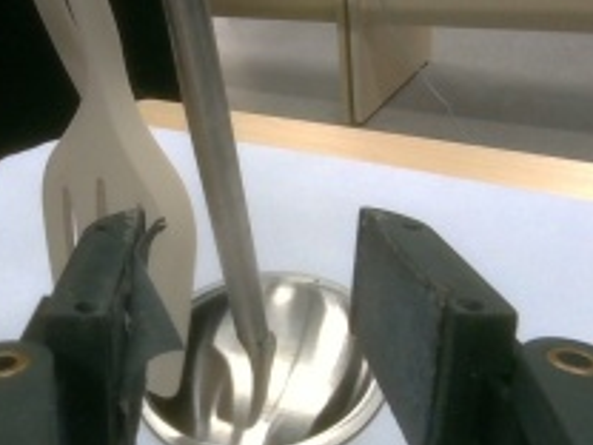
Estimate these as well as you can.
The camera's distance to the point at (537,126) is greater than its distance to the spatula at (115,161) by 171.5 centimeters.
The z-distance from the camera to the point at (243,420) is 32.0 centimeters.
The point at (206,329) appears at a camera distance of 36.9 centimeters.
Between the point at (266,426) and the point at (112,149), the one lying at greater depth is the point at (266,426).
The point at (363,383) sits 33.4 centimeters from the camera.
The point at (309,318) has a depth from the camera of 37.4 centimeters.
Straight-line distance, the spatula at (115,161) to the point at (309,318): 20.5 centimeters.
